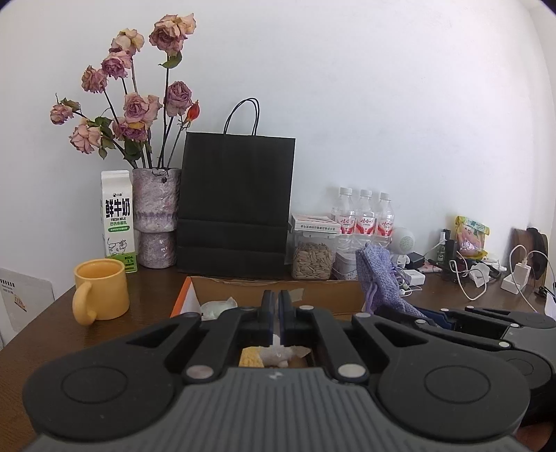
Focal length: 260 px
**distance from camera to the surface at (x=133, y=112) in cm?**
41 centimetres.

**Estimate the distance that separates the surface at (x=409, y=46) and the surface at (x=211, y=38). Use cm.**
65 centimetres.

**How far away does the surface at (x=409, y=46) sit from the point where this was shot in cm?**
63 centimetres.

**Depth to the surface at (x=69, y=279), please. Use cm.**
66 centimetres.

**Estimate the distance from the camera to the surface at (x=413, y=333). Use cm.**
7 centimetres.

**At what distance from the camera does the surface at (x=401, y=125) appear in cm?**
68 centimetres.

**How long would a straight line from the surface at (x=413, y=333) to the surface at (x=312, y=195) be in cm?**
64 centimetres.

